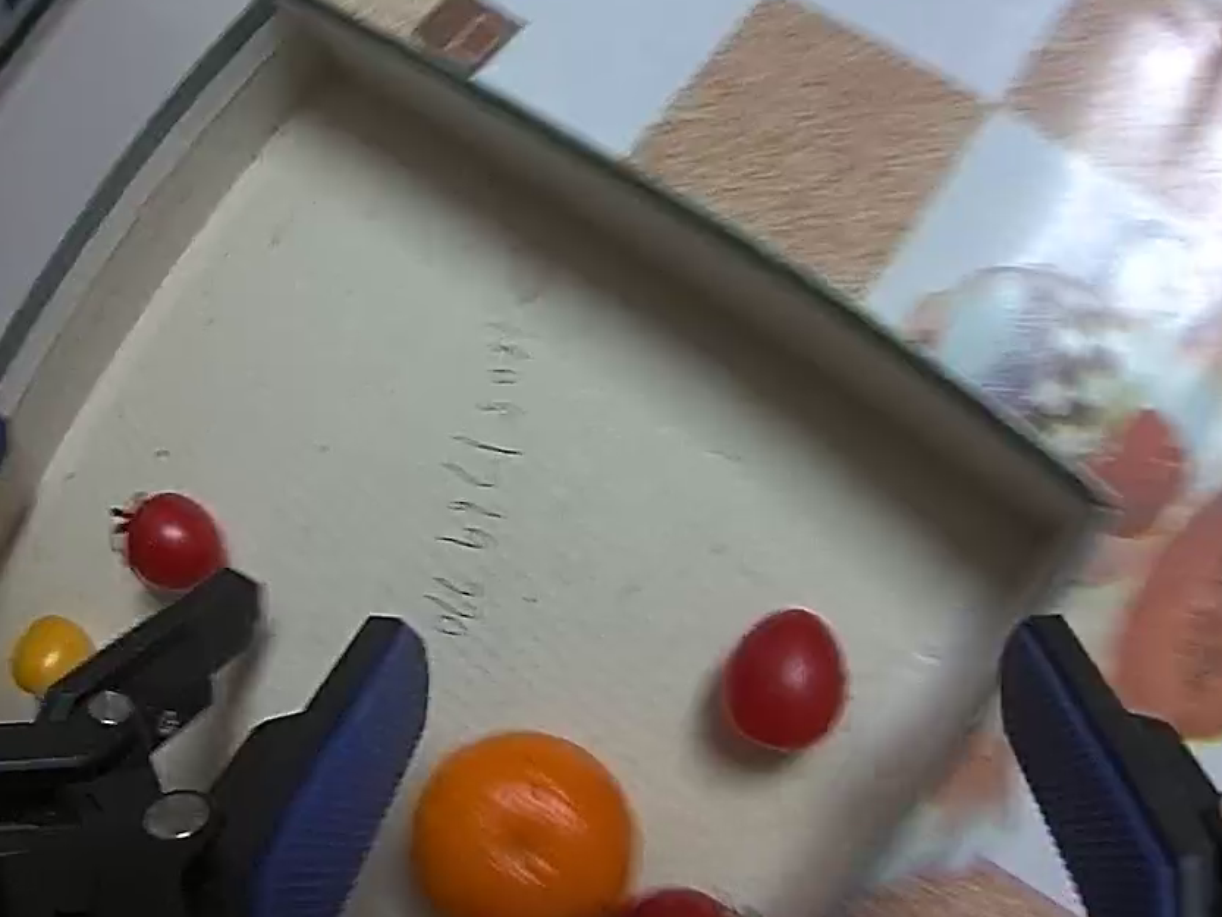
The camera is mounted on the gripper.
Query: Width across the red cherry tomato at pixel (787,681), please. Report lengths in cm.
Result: 2.1 centimetres
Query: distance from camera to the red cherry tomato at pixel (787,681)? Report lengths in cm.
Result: 14.3 centimetres
